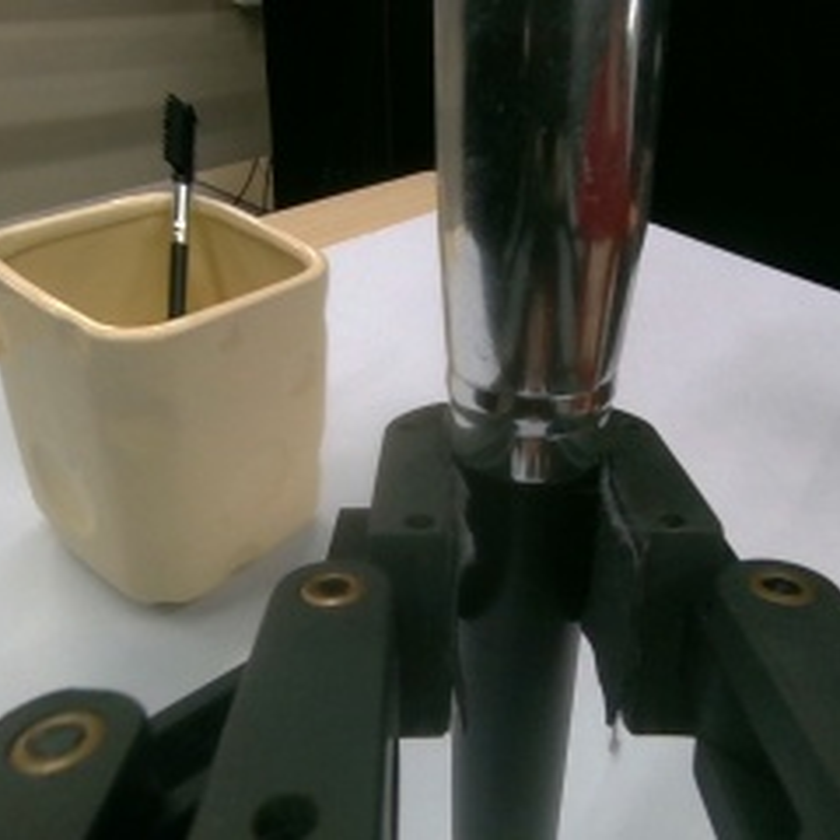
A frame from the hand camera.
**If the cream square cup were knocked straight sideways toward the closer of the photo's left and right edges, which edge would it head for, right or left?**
left

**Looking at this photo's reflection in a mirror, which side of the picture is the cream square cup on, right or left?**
right

